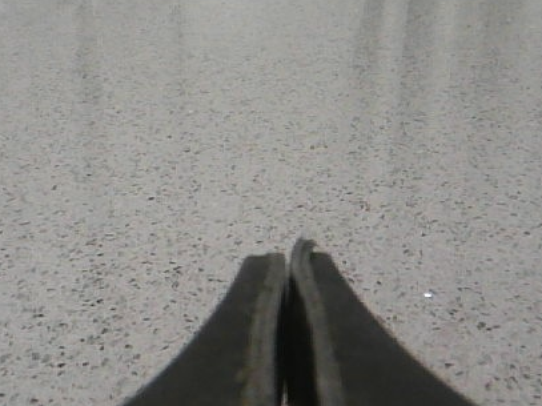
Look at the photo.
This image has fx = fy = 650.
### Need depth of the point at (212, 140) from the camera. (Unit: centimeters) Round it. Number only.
35

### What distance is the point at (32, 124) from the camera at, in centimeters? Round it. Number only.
37

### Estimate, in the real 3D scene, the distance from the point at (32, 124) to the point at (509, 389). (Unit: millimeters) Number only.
289

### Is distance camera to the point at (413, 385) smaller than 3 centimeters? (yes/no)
no

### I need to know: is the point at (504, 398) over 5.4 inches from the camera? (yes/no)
yes

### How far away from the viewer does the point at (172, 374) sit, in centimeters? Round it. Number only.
8

